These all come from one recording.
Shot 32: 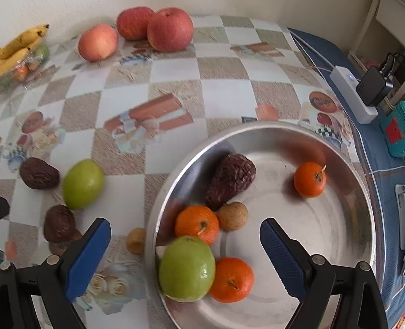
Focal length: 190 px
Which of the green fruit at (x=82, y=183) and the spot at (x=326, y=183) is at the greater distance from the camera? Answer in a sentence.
The spot at (x=326, y=183) sits farther back.
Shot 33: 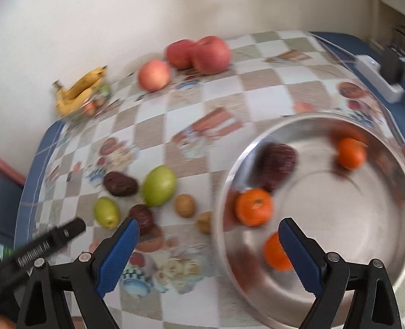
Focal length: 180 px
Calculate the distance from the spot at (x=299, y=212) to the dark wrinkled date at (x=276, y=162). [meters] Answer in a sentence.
They're about 0.06 m apart.
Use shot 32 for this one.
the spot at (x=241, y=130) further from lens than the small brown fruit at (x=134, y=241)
Yes.
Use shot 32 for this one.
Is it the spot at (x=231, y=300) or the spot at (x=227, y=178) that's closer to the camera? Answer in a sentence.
That would be the spot at (x=231, y=300).
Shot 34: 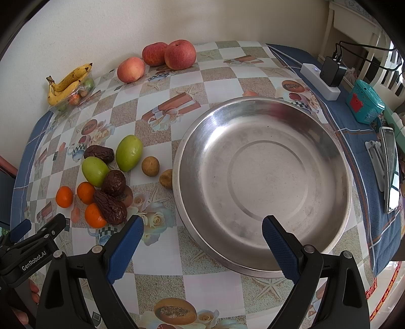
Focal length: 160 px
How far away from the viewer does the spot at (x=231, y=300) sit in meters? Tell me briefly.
Somewhere near 0.13 m.
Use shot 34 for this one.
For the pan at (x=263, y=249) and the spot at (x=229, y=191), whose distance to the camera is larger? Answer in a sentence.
The more distant is the spot at (x=229, y=191).
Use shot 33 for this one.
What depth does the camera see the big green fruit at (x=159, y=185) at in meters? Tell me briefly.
Close to 0.20 m.
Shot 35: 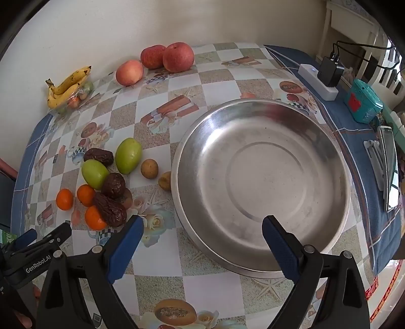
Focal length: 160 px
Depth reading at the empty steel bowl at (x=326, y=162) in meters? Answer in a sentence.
It's 0.17 m away.
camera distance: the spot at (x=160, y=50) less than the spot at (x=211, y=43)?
Yes.
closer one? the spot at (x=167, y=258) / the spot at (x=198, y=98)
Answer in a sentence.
The closer one is the spot at (x=167, y=258).
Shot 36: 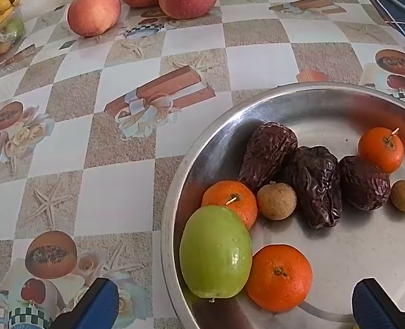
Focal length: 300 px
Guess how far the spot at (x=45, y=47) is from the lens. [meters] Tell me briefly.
Close to 0.38 m.
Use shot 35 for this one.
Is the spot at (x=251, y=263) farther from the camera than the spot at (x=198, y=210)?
No.
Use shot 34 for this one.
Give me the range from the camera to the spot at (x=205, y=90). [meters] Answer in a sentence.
It's about 0.25 m away.
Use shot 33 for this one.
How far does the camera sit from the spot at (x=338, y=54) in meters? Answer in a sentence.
It's about 0.25 m away.
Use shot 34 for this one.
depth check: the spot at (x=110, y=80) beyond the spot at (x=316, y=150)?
Yes.
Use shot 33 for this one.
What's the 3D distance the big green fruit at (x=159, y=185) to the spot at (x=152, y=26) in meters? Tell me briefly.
Straight line: 0.41 m.
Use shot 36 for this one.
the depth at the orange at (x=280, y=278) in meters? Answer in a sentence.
It's 0.15 m away.
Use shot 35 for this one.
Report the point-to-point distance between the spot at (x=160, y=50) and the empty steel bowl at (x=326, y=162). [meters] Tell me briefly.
Best guess: 0.42 m.
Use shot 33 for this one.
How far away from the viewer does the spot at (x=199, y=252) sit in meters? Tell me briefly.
0.18 m or so.
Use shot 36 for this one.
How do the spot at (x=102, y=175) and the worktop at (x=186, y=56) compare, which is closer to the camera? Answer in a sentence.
The spot at (x=102, y=175) is closest.
